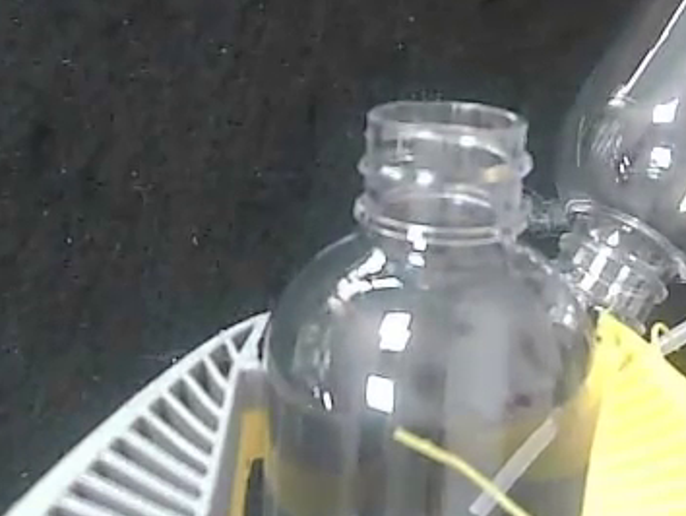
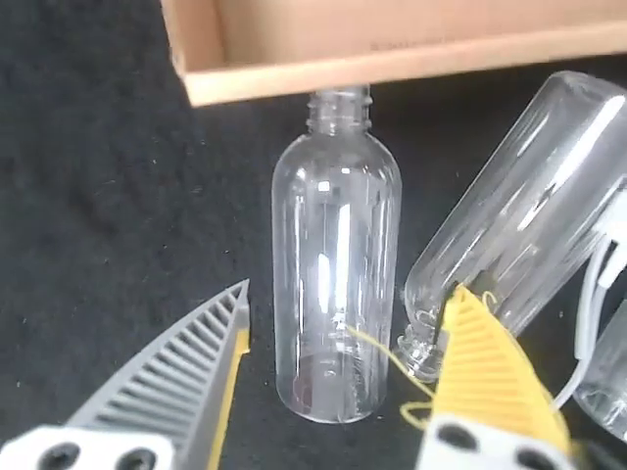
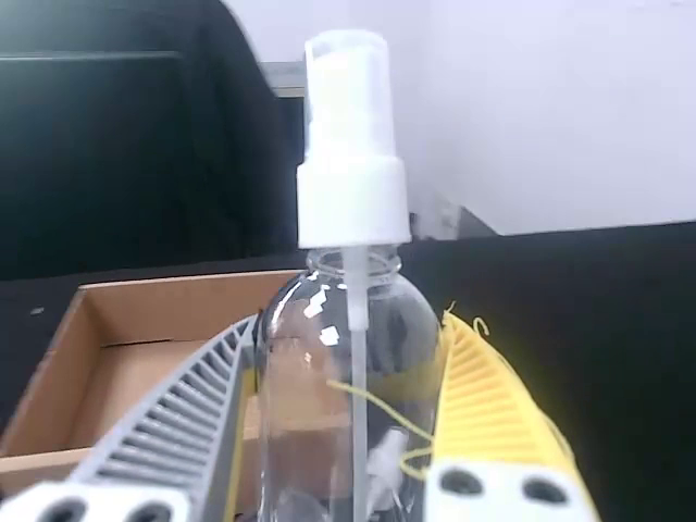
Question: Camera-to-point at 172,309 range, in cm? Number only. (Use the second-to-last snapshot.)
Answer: 18.1

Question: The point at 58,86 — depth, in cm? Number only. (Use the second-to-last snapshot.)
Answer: 15.7

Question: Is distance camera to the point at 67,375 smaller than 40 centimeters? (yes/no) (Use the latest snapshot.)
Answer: Yes.

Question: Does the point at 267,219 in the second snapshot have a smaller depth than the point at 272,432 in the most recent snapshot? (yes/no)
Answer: No.

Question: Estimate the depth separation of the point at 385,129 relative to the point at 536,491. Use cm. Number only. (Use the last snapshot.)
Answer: 3.5

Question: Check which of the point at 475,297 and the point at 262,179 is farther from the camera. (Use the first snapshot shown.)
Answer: point at 262,179

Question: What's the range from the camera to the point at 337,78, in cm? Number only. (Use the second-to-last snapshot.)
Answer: 10.3

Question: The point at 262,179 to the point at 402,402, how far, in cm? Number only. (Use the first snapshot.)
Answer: 8.7

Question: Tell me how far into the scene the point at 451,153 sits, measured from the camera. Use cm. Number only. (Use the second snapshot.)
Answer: 15.5

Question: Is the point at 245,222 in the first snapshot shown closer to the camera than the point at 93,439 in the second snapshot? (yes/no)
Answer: No.

